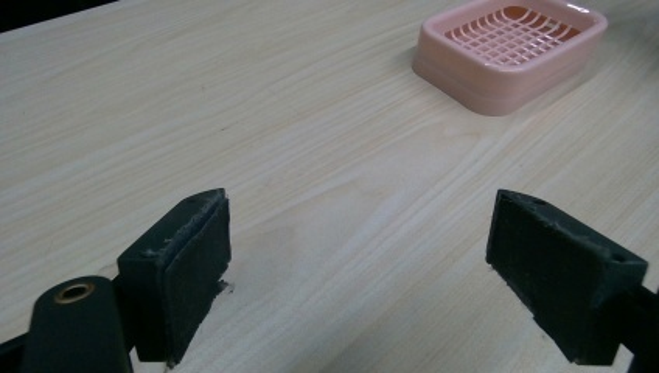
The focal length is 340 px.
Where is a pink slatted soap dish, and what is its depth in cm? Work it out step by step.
Position in the image: (502, 48)
Edges: (415, 57), (588, 57)
Size in pixels = 588 - 415 = 173 px
Actual size: about 12.4 cm
Depth = focal length * actual size / size in pixels = 340 * 12.4 / 173 = 24.4 cm
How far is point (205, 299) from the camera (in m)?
0.083
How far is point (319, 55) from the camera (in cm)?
27.7
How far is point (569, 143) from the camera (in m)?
0.210
